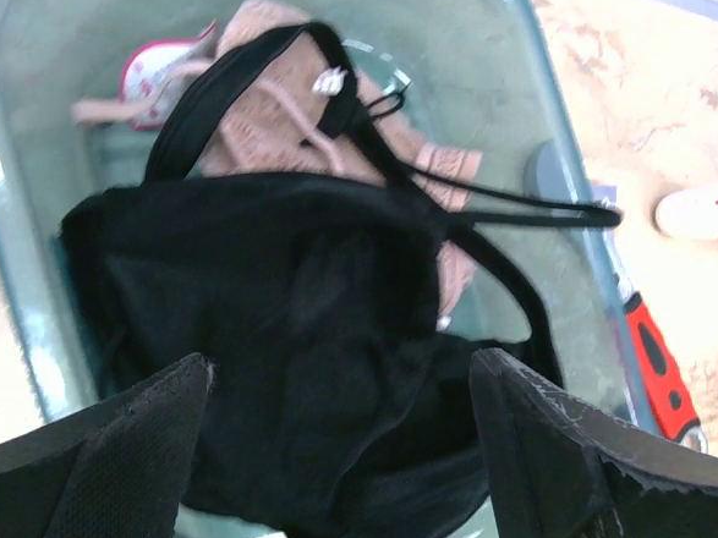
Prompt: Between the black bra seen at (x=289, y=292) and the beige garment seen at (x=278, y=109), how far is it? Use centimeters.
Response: around 9.7 cm

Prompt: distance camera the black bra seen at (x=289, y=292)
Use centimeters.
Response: around 19.0 cm

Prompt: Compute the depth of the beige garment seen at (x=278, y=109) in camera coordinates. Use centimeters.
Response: around 24.1 cm

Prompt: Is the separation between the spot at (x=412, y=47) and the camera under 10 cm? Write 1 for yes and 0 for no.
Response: 0

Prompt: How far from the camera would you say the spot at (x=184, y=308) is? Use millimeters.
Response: around 197 mm

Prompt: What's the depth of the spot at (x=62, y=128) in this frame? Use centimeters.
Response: around 25.9 cm

